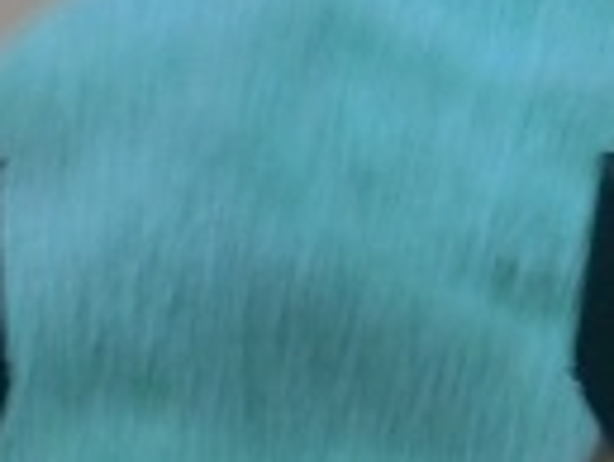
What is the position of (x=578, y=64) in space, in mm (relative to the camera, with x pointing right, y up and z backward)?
(58, 36, -228)

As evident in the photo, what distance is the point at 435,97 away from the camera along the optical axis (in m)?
0.220

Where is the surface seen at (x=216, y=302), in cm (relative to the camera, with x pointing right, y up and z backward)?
(-1.7, -1.3, -19.3)

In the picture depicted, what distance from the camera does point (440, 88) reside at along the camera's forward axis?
22.1 centimetres

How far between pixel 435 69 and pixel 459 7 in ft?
0.060

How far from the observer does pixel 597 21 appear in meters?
0.234

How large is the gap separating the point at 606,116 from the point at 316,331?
8.0 centimetres

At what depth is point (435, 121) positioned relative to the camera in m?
0.217

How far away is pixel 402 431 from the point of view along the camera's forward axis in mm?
186

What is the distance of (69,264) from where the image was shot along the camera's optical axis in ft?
0.637

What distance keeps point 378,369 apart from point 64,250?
0.063 metres

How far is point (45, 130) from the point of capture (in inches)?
8.17

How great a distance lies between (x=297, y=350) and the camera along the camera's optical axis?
0.626 feet

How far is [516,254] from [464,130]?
0.029 metres

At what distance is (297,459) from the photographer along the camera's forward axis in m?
0.181

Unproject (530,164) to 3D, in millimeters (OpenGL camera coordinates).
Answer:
(45, 13, -214)

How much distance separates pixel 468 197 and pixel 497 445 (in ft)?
0.165

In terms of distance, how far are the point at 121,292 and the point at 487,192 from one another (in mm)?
76
